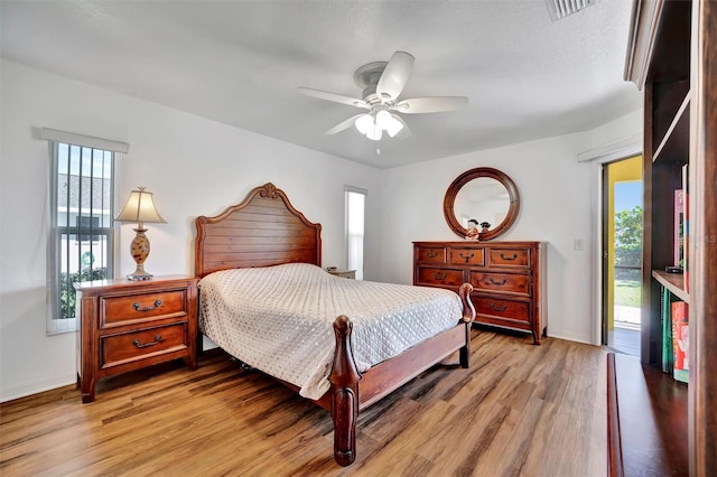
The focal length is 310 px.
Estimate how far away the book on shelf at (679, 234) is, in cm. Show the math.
Edges: (680, 189), (678, 266)
Actual span ≈ 27.2 cm
Span in pixels = √((680 − 678)² + (266 − 189)²) = 77 px
Distance from the camera = focal length × actual span ÷ span in pixels = 310 × 27.2 ÷ 77 = 109.5 cm
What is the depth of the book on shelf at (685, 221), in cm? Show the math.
Edges: (685, 164), (685, 291)
Actual span ≈ 39.2 cm
Span in pixels = 291 − 164 = 127 px
Distance from the camera = focal length × actual span ÷ span in pixels = 310 × 39.2 ÷ 127 = 95.7 cm
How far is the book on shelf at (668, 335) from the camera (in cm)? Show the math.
Edges: (668, 290), (668, 373)
Actual span ≈ 29.8 cm
Span in pixels = 373 − 290 = 83 px
Distance from the camera = focal length × actual span ÷ span in pixels = 310 × 29.8 ÷ 83 = 111.3 cm
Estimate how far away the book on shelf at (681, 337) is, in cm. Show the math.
Edges: (679, 301), (681, 381)
Actual span ≈ 26.6 cm
Span in pixels = √((681 − 679)² + (381 − 301)²) = 80 px
Distance from the camera = focal length × actual span ÷ span in pixels = 310 × 26.6 ÷ 80 = 103.1 cm
